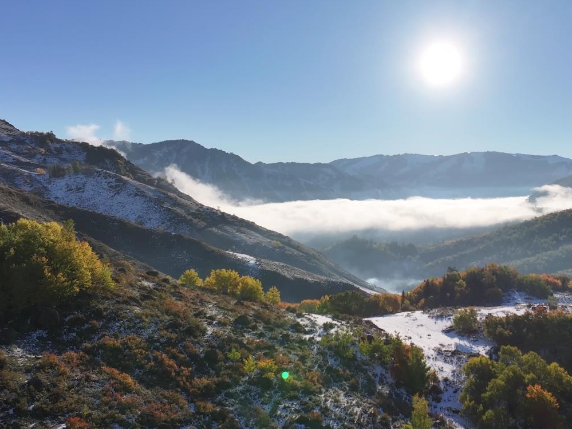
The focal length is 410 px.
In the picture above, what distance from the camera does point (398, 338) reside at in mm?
43627

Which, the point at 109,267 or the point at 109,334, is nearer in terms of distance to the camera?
the point at 109,334

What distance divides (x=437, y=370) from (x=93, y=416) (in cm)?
3267

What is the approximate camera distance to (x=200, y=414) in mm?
28558

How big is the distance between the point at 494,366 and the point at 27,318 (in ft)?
133

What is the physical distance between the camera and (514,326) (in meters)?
49.8

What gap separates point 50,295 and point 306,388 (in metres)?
20.7

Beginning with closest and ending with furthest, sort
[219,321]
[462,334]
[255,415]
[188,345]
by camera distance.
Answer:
[255,415], [188,345], [219,321], [462,334]

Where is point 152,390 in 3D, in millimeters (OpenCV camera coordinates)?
(-8789, 12179, 29654)

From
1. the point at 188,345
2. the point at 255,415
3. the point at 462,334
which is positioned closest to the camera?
the point at 255,415

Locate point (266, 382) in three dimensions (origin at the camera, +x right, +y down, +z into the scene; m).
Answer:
(-1.26, 13.62, 33.11)

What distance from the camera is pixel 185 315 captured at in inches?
1576

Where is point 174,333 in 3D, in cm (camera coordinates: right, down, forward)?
(-897, 1023, 3654)

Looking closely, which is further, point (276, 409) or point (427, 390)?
point (427, 390)

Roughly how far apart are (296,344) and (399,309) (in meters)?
39.2

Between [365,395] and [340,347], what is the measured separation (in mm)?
6240

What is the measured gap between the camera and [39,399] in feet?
81.9

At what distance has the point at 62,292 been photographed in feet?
114

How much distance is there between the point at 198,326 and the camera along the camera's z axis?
3877 centimetres

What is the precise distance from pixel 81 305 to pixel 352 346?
981 inches

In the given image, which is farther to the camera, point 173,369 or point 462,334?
point 462,334

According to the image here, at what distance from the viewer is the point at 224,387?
3212 cm

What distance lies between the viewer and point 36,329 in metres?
31.9
